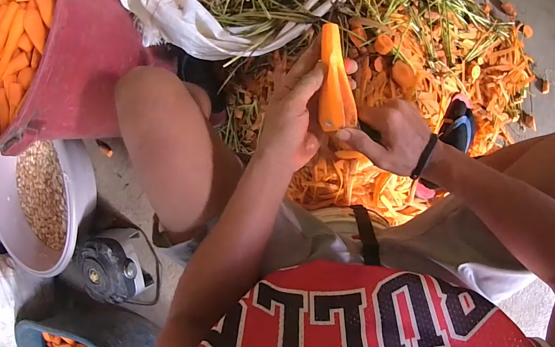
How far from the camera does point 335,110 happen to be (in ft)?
1.086

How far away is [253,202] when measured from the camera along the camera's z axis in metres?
0.355

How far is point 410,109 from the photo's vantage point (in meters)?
0.344

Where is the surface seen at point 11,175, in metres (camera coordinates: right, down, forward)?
(-1.101, 0.046, 0.980)

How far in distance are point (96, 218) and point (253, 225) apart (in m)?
0.877

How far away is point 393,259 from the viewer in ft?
1.343

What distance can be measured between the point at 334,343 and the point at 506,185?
0.242 metres

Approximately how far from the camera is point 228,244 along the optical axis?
1.149 ft

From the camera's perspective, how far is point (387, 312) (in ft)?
0.981

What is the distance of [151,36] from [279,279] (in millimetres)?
609

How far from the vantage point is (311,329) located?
30.6 cm

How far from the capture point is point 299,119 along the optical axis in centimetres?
33.6

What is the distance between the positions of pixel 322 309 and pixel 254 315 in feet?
0.245

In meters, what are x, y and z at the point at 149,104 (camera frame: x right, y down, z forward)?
(-0.161, -0.082, 0.372)

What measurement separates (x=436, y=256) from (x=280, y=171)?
231 mm

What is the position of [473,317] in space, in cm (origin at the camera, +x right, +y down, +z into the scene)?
(17.2, 13.7, 23.0)

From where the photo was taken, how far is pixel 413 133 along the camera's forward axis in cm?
33.3

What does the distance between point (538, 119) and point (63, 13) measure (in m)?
1.228

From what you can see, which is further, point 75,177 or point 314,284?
point 75,177
